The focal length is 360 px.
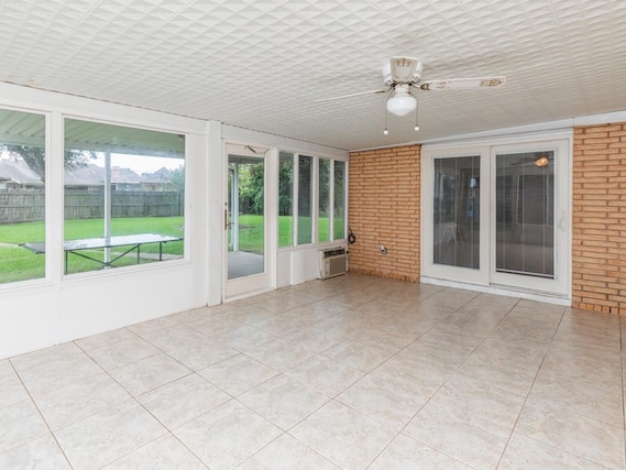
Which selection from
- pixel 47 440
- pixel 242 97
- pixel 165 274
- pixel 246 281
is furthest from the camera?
pixel 246 281

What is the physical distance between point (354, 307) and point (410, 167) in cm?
285

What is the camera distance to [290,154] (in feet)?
19.6

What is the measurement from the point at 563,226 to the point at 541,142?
1167 millimetres

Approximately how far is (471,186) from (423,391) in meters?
3.95

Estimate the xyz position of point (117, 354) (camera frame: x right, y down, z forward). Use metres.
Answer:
(-1.75, 1.07, 3.25)

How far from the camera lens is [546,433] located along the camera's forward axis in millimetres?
2156

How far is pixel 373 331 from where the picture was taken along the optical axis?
3864 millimetres

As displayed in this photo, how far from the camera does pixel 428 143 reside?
601cm

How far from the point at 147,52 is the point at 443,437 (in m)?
3.17

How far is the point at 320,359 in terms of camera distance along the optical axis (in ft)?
10.4

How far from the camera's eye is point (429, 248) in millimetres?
6192

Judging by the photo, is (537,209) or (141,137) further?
(537,209)

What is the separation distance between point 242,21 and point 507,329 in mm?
3859

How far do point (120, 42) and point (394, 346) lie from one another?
3289 mm

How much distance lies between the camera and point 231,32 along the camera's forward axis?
7.47 feet

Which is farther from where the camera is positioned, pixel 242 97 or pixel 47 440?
pixel 242 97

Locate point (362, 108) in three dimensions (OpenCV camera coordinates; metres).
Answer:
(0.55, -1.40, 4.02)

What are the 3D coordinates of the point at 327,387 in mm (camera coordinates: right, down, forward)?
(106, 1132, 2683)

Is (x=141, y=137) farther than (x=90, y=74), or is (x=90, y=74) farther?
(x=141, y=137)

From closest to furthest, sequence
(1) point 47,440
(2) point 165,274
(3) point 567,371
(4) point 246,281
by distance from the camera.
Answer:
1. (1) point 47,440
2. (3) point 567,371
3. (2) point 165,274
4. (4) point 246,281

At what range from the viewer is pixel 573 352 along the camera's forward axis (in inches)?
130

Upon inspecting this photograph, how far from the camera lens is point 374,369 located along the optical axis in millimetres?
2984
